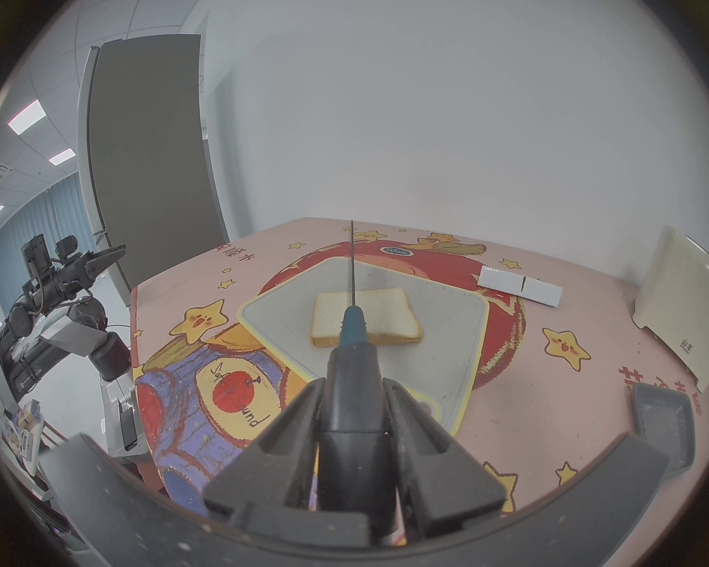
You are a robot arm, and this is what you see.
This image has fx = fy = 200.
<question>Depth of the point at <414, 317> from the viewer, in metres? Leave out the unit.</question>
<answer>0.187</answer>
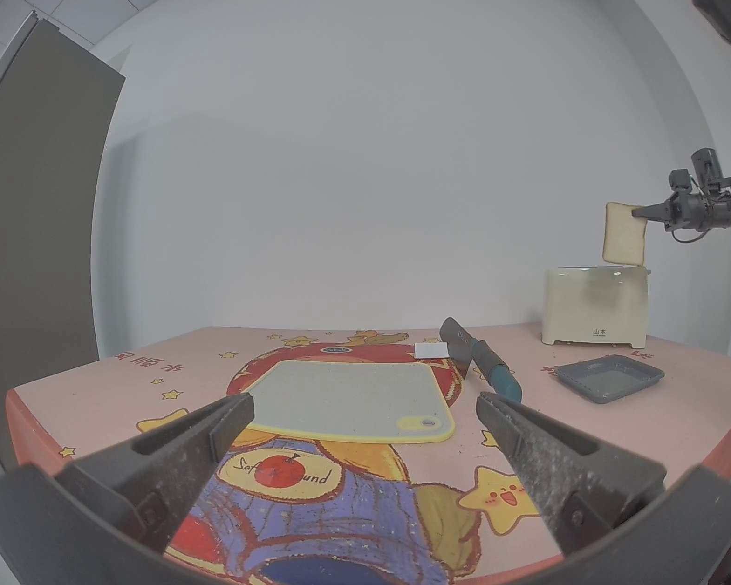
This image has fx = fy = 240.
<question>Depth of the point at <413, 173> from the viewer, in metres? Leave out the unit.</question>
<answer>0.623</answer>
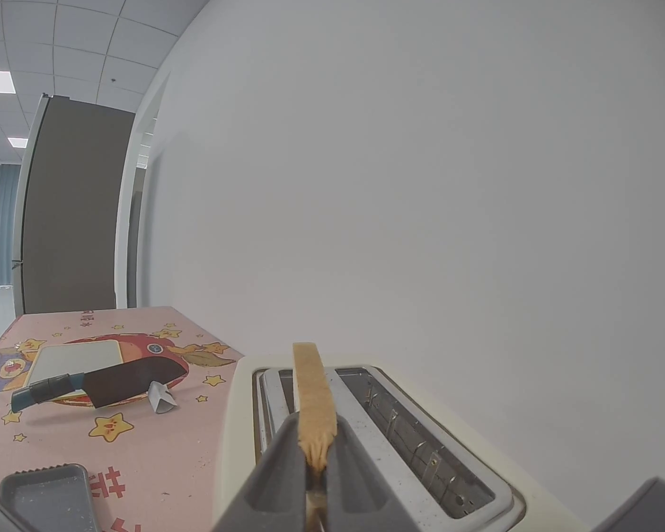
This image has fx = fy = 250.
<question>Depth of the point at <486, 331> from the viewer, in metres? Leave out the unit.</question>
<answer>0.248</answer>
